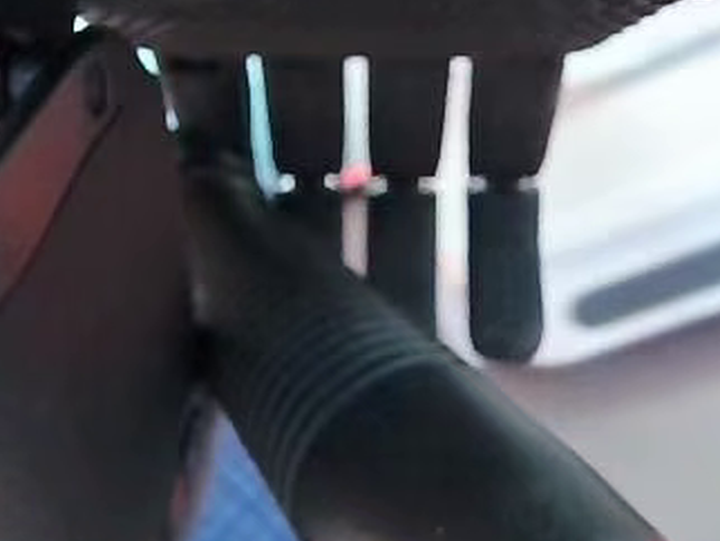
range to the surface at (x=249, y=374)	8.3 cm
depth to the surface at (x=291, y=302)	8.6 cm
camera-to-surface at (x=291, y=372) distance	7.9 cm
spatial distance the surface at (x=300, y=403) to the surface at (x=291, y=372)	0.4 cm
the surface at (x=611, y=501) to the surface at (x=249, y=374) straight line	4.3 cm
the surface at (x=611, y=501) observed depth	6.6 cm
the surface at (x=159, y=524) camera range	7.9 cm
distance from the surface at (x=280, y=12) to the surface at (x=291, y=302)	3.6 cm
